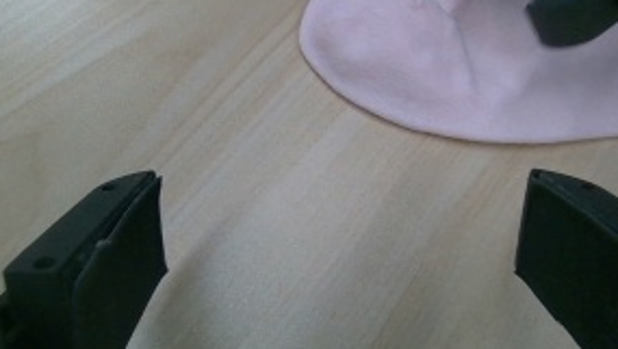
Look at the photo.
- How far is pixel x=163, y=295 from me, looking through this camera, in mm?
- 115 mm
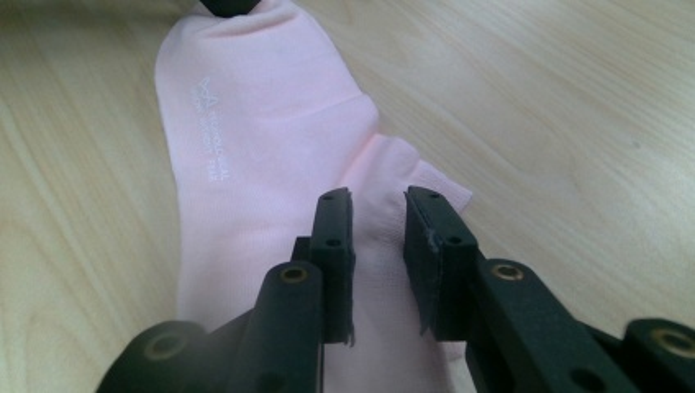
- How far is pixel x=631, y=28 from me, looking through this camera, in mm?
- 186 mm
